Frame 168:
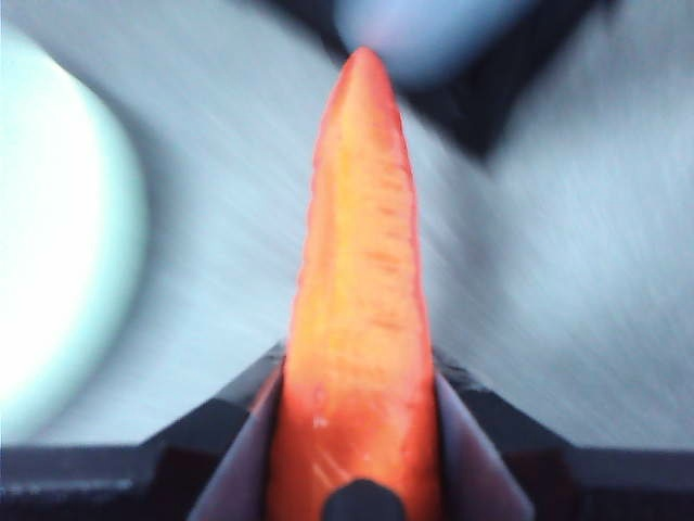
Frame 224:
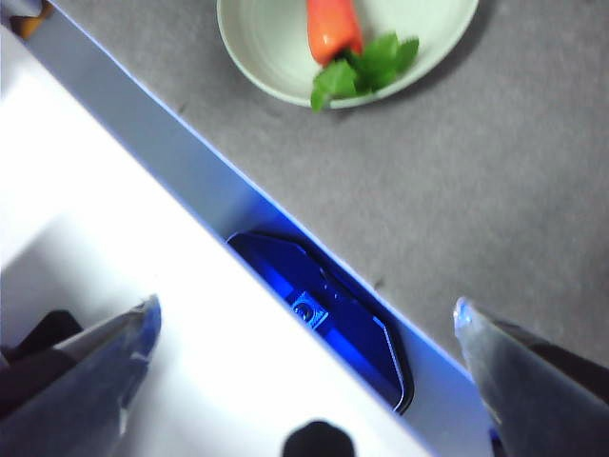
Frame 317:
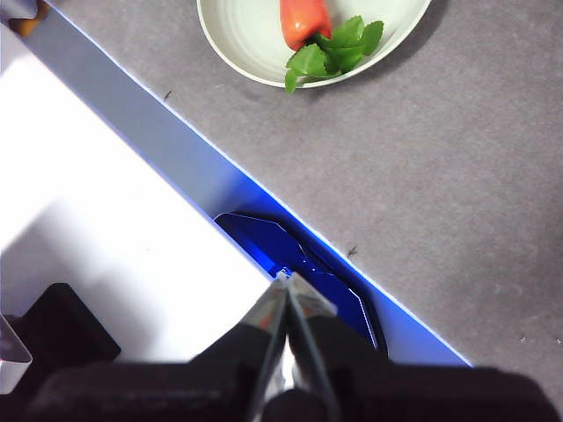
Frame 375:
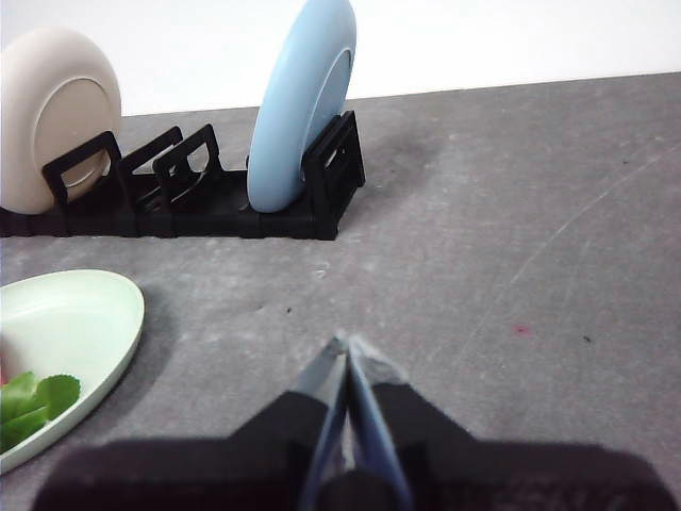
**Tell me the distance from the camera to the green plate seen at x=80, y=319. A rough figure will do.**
Close to 376 mm.

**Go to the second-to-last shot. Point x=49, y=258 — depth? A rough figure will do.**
Roughly 367 mm from the viewpoint.

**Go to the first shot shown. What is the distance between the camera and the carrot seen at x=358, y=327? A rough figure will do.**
98 mm.

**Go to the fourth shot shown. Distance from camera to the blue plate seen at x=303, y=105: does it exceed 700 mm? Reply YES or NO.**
NO

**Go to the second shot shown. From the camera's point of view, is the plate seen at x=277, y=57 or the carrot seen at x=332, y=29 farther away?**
Farther: the plate

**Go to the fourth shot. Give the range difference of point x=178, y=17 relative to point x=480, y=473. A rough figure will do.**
About 717 mm.

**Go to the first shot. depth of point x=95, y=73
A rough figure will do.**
Maybe 251 mm.

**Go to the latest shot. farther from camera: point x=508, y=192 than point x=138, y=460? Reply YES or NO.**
YES

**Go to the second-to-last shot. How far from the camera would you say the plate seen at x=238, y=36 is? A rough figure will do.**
I'd say 353 mm.

